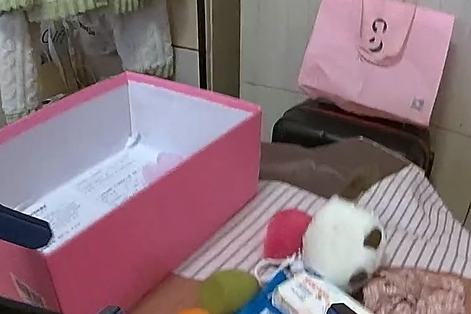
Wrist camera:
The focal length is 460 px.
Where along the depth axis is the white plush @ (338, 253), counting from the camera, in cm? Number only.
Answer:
36.7
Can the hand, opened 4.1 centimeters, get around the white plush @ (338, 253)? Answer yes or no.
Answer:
No
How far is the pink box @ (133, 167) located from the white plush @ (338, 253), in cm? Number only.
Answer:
30.4
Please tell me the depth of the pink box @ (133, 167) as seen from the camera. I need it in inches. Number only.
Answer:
22.4
